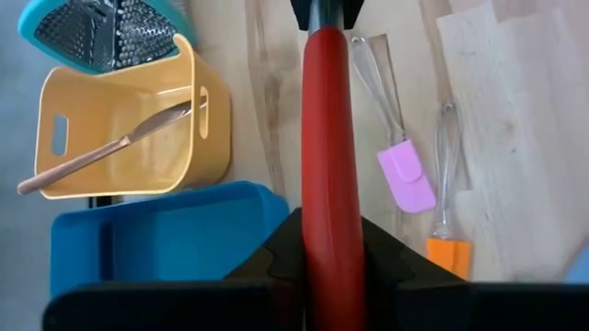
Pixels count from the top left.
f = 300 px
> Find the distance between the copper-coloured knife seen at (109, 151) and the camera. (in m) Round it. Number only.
0.31
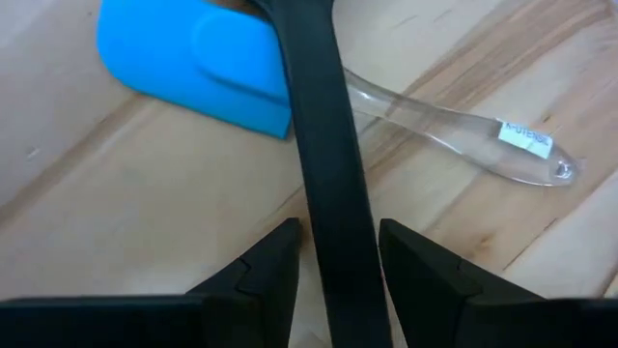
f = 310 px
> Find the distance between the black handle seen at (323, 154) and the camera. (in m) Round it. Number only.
0.09
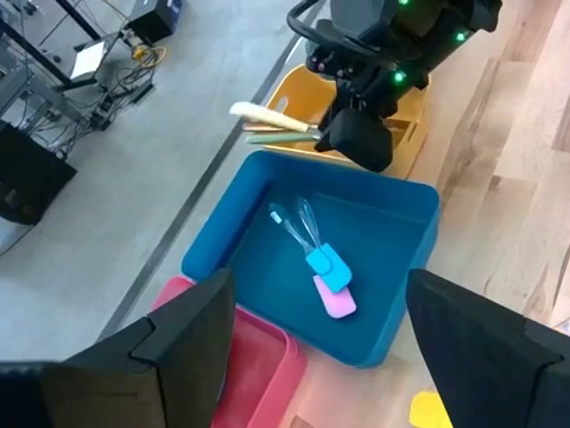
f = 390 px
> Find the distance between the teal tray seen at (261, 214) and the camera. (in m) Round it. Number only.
0.53
